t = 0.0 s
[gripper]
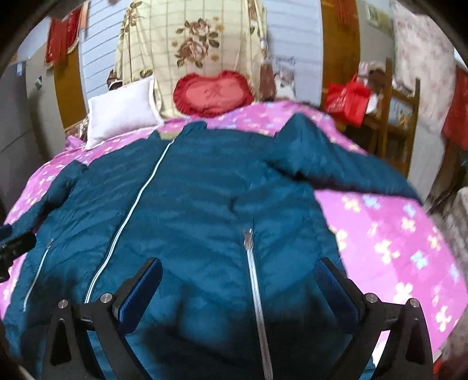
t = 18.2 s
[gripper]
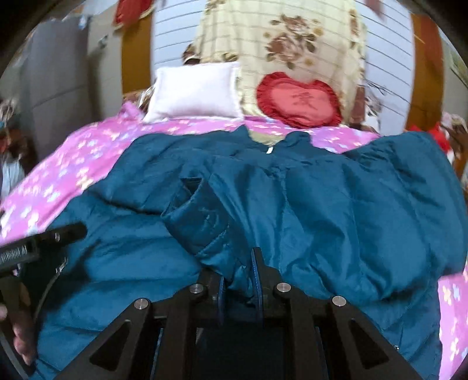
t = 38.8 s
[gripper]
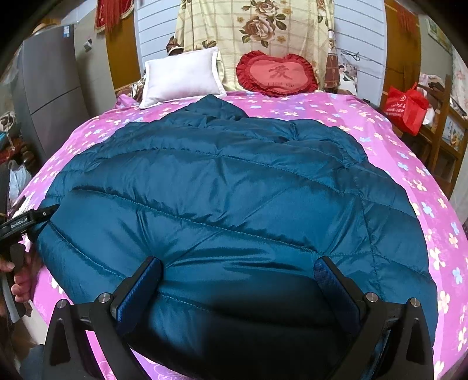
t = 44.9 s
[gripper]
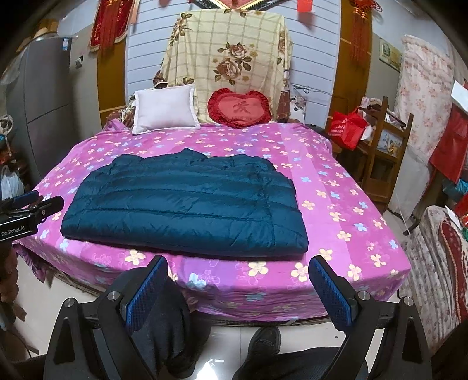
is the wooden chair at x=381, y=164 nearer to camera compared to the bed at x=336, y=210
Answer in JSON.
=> {"value": false}
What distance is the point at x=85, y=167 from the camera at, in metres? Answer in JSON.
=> {"value_m": 0.569}
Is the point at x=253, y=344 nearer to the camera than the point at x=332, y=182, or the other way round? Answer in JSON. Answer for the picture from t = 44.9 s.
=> {"value": "point at x=253, y=344"}
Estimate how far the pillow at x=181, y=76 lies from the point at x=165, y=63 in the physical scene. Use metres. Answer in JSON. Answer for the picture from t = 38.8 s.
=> {"value_m": 0.174}
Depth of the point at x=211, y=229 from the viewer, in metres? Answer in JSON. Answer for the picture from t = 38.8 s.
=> {"value_m": 0.118}
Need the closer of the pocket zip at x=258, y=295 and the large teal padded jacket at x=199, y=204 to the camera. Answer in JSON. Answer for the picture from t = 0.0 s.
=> {"value": "pocket zip"}
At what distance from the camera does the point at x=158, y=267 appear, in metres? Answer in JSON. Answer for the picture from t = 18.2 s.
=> {"value_m": 0.127}
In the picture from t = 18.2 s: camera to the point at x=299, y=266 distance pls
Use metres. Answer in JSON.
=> {"value_m": 0.130}
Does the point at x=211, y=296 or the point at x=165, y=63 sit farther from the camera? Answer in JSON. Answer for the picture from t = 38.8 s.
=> {"value": "point at x=165, y=63"}
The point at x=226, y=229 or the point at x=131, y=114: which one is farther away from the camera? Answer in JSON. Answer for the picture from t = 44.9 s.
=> {"value": "point at x=131, y=114"}
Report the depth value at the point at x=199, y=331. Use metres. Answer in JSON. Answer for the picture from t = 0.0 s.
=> {"value_m": 0.130}
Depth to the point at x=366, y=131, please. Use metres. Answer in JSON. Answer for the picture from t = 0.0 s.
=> {"value_m": 0.808}
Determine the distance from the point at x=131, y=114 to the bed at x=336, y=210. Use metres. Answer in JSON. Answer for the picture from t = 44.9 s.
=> {"value_m": 1.338}
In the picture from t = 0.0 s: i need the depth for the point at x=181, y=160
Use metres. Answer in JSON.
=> {"value_m": 0.390}
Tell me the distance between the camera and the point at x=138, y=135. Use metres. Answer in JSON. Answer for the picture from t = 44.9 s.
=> {"value_m": 0.879}
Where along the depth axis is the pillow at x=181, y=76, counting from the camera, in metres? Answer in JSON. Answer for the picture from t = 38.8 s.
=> {"value_m": 0.688}
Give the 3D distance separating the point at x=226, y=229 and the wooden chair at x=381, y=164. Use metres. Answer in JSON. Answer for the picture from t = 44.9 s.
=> {"value_m": 1.407}
